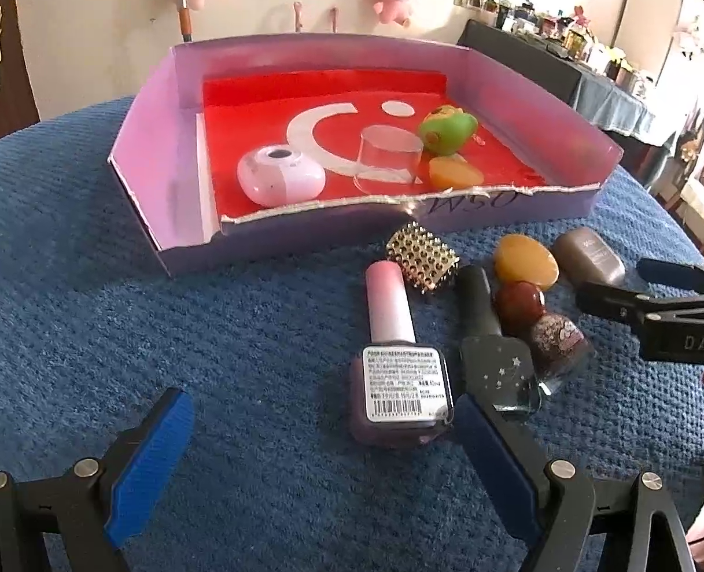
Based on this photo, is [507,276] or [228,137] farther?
[228,137]

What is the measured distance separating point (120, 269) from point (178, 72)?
0.205 meters

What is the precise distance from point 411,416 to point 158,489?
7.9 centimetres

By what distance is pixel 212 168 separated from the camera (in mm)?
214

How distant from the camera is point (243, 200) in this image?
19.3cm

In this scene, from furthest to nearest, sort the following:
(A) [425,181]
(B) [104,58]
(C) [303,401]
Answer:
(B) [104,58] → (A) [425,181] → (C) [303,401]

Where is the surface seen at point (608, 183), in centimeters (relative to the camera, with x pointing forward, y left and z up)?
(31.2, -29.0, 11.6)

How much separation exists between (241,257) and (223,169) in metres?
0.094

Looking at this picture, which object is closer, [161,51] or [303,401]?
[303,401]

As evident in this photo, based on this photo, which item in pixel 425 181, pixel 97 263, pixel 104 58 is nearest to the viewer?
pixel 97 263

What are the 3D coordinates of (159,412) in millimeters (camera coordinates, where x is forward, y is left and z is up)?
(86, 54, -36)

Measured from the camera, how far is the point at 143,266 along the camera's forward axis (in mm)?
155

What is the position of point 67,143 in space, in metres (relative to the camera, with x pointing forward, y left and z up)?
(0.234, 0.260, 0.137)

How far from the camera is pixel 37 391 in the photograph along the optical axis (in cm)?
10.3

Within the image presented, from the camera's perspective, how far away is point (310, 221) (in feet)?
0.475

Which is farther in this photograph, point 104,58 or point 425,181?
point 104,58

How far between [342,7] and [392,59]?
1.114 m

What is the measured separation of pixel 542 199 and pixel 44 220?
1.045ft

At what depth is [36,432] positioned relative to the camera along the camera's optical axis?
3.63 inches

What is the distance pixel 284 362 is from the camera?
0.443 feet

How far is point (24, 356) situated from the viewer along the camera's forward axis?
11.1 centimetres

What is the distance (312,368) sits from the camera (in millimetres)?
135

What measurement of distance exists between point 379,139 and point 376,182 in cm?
3.1
